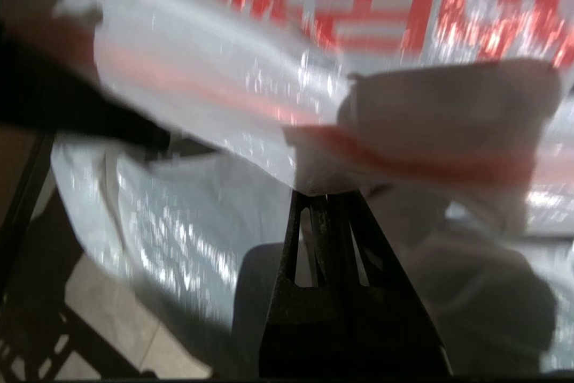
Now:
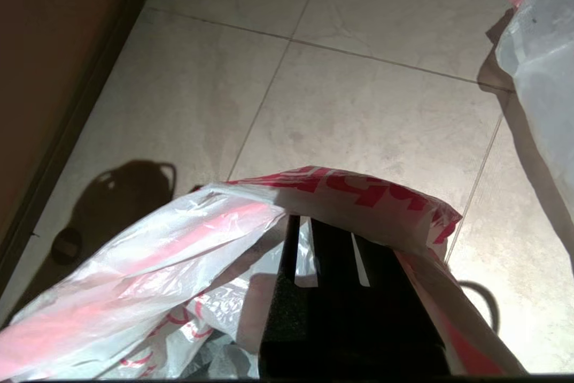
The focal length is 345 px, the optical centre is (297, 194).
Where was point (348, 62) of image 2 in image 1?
out of view
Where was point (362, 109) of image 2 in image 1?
out of view
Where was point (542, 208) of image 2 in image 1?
out of view
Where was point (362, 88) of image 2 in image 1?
out of view
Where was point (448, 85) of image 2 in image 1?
out of view
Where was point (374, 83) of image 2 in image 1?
out of view
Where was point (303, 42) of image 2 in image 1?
out of view
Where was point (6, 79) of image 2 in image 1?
out of view
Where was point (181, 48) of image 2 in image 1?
out of view
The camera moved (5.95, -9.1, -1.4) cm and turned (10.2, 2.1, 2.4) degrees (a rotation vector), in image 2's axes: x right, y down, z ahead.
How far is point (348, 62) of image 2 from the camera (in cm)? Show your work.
In image 1: out of view, so can't triangulate
Estimated depth ≈ 47.9 cm
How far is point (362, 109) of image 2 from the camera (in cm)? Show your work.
In image 1: out of view, so can't triangulate
Estimated depth ≈ 45.9 cm
